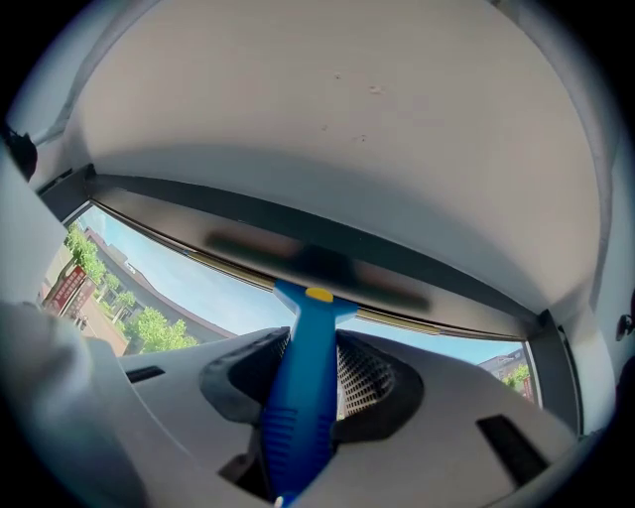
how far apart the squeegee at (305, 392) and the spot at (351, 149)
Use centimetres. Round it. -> 17 cm.
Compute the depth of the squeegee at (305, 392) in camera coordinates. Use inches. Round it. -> 2 in.
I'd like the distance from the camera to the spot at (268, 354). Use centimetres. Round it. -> 7 cm.
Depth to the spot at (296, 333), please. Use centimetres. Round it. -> 9 cm.
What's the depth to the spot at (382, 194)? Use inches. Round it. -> 5 in.
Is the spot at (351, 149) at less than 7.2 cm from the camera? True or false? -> False.
